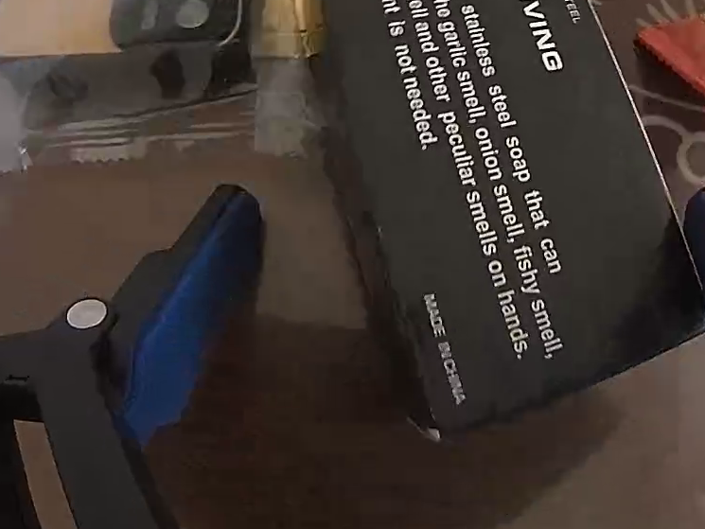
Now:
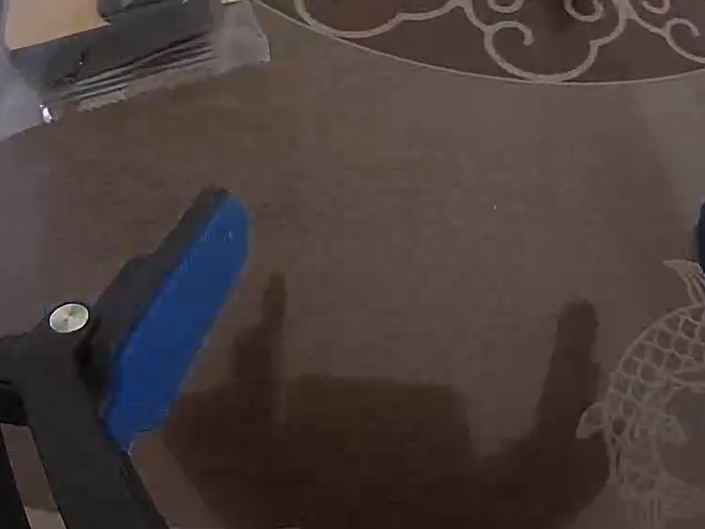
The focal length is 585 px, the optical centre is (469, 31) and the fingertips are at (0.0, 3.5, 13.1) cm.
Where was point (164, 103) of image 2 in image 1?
[176, 174]
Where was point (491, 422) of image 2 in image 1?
out of view
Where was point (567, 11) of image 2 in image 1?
[678, 167]
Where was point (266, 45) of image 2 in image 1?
[308, 132]
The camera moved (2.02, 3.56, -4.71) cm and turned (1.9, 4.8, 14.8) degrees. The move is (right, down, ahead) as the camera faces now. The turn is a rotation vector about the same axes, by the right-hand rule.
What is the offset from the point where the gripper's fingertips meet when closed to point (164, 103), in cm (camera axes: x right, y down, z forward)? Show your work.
Match in image 1: (176, 174)
Lens distortion: too large to triangulate
Estimated depth ≈ 16.0 cm
Right of the camera ≈ -9.3 cm
Down from the camera ≈ 2.2 cm
From the fingertips = (right, down, depth) − fingertips = (-9.3, 2.2, 16.0) − (0.0, 3.5, 13.1) = (-9.3, -1.3, 2.9) cm
Would closing now pinch that exact spot? no
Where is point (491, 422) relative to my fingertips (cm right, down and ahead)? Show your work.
Match in image 1: out of view, so can't triangulate
Estimated depth ≈ 11.9 cm
Right of the camera ≈ 0.5 cm
Down from the camera ≈ 9.5 cm
From the fingertips = (right, down, depth) − fingertips = (0.5, 9.5, 11.9) − (0.0, 3.5, 13.1) = (0.5, 6.0, -1.2) cm
Would closing now pinch that exact spot? no
